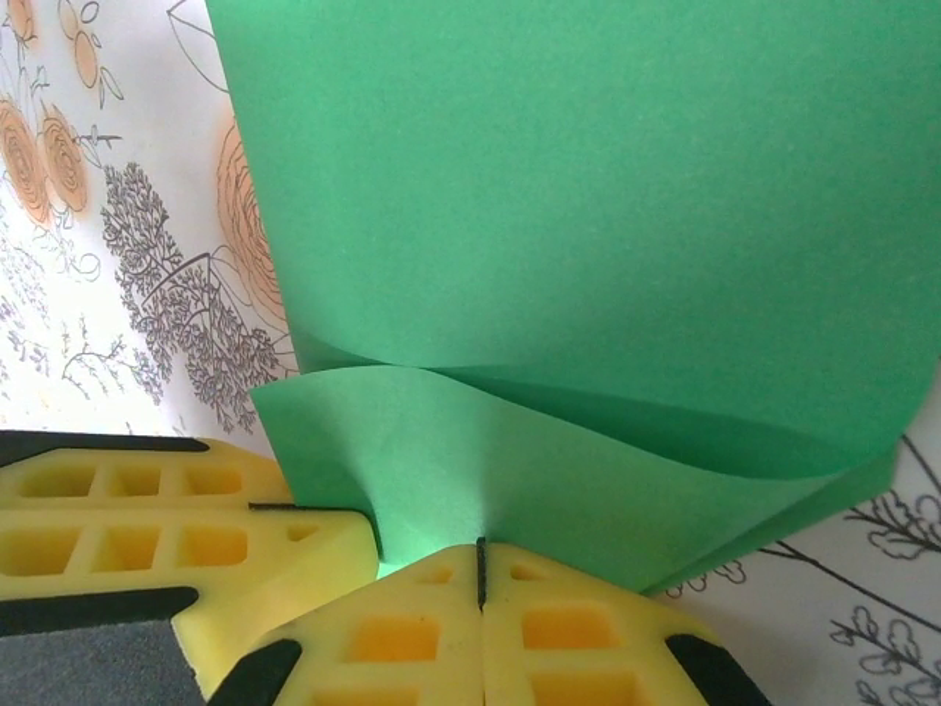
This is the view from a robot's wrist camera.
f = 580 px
Query: How far laterally do the gripper fingers have to travel to be aligned with the green paper sheet at <644, 221>, in cm? Leave out the unit. Count left as positive.
Result: -1.6
Query: Looking at this photo, what's the depth of the green paper sheet at <644, 221>, in cm? Leave out the unit.
Result: 5.9
